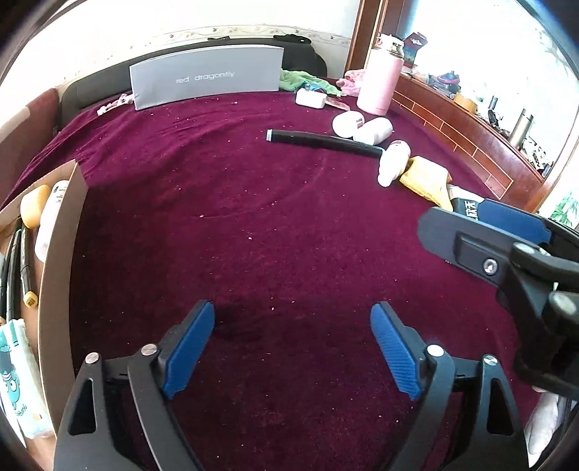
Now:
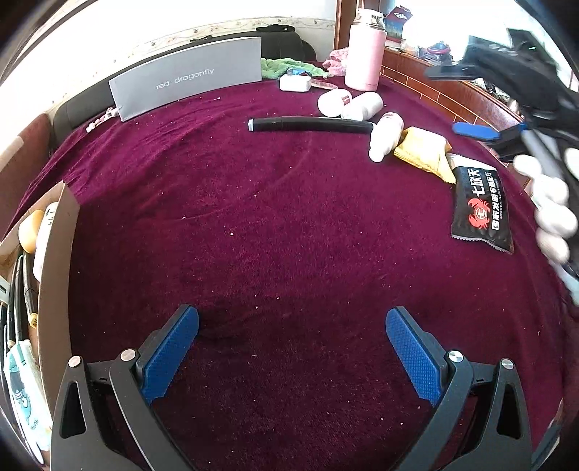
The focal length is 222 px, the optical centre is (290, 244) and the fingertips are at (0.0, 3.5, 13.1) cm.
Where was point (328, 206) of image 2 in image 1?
[339, 223]
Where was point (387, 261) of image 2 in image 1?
[388, 277]
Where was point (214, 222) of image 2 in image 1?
[233, 224]
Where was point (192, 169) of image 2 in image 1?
[210, 169]
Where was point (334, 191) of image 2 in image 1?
[345, 209]
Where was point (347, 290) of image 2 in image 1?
[353, 299]
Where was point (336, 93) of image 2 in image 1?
[350, 115]
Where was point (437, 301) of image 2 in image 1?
[430, 317]
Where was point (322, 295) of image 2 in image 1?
[332, 302]
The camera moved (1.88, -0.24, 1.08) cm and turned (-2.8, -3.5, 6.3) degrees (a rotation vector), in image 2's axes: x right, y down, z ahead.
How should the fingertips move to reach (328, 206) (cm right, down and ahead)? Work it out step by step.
Match in image 1: (339, 223)
Lens distortion: small
Corrected for the turn = (339, 223) rotated by (2.8, 3.5, -6.3) degrees = (350, 205)
Parallax in x = 350 − 328 = 22 px
Pixels from centre = 350 − 290 = 60 px
Depth = (focal length × move right − pixels from centre × move ahead) / parallax = (222 × 1.88 − 60 × 1.08) / 22 = (417.36 − 64.8) / 22 = 352.56 / 22 = 16.0 cm
Right of the camera = (x − centre x) × depth / focal length = (328 − 290) × 16.0 / 222 = 2.7 cm
Down from the camera = (y − centre y) × depth / focal length = (206 − 244) × 16.0 / 222 = -2.7 cm
From the fingertips = (right, down, depth) − fingertips = (2.7, -2.7, 16.0) − (0.0, 3.5, 13.1) = (2.7, -6.2, 2.9) cm
Between the fingers? no
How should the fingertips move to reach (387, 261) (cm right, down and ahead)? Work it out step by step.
Match in image 1: (388, 277)
Lens distortion: too large to triangulate
Depth by eye ≈ 13.0 cm
Right of the camera ≈ 6.1 cm
Down from the camera ≈ 1.0 cm
From the fingertips = (right, down, depth) − fingertips = (6.1, 1.0, 13.0) − (0.0, 3.5, 13.1) = (6.1, -2.5, -0.1) cm
Between the fingers? no
